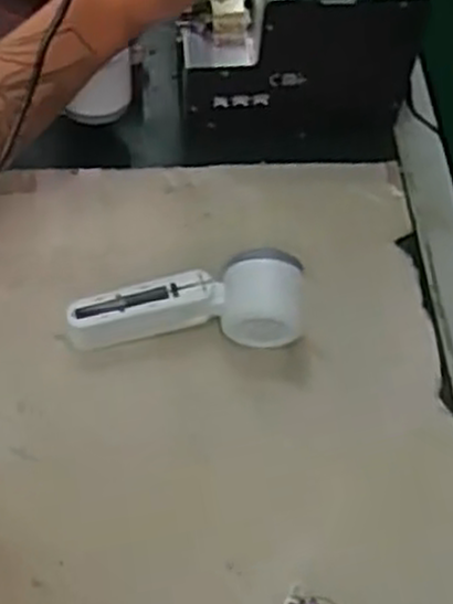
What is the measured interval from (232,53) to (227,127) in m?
0.07

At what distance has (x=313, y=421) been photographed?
24.23 inches

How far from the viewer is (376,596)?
561 millimetres

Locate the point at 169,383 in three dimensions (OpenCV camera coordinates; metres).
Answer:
(-0.040, 0.057, 0.627)

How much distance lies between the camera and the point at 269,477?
1.953 ft

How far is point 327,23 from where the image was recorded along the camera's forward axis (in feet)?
2.10

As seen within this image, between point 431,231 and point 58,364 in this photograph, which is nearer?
point 58,364

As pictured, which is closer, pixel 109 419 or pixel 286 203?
pixel 109 419

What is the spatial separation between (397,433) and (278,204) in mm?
201

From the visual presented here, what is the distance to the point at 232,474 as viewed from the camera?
59.7 centimetres

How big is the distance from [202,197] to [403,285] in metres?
0.17

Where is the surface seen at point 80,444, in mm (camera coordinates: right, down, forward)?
(-99, 96, 598)

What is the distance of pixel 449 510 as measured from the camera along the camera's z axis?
1.924 feet

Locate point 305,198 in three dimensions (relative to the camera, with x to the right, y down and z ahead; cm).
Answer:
(6.2, -8.3, 70.3)

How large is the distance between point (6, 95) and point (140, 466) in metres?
0.26

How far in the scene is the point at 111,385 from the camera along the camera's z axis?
62.2 centimetres

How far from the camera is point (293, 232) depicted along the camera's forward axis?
2.224ft

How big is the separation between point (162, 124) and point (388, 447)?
359 mm

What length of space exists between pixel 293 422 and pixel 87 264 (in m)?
0.19

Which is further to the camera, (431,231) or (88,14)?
(431,231)

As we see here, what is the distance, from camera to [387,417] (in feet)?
2.02
